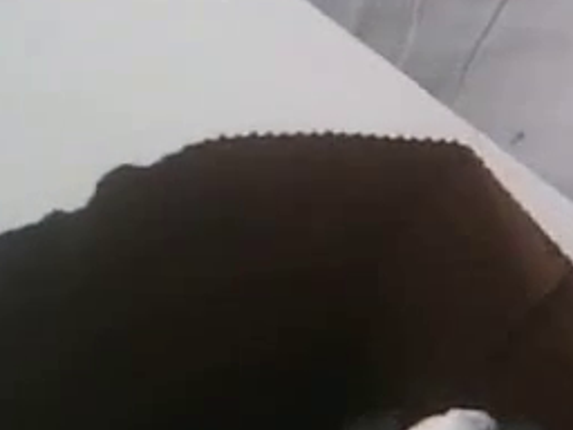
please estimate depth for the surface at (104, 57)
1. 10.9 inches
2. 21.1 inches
2
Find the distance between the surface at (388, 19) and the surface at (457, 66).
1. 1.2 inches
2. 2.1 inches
2
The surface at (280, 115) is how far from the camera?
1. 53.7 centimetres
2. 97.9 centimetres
1
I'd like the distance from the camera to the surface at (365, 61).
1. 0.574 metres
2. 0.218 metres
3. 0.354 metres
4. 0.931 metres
1
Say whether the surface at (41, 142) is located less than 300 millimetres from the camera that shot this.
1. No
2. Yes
1
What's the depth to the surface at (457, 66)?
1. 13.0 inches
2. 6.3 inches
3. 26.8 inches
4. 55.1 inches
3
